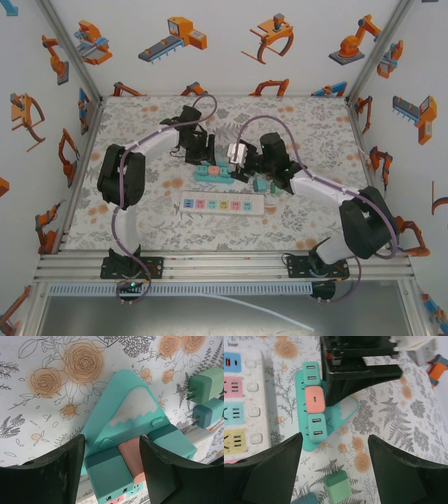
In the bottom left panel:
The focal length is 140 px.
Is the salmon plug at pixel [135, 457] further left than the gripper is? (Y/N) N.
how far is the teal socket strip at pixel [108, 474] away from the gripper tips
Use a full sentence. The teal socket strip at pixel [108, 474] lies roughly 3.8cm from the fingertips.
